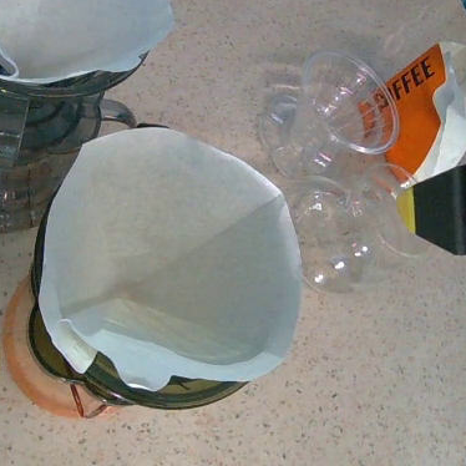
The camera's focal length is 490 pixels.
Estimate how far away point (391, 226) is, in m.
0.50
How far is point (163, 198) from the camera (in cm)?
21.2
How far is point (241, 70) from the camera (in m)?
0.49
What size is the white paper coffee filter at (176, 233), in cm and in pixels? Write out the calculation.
Physical size ≈ 9.4 cm
Edges: (159, 388), (187, 136)
Size in the image = √((187 - 159)² + (388 - 136)²) = 254 px
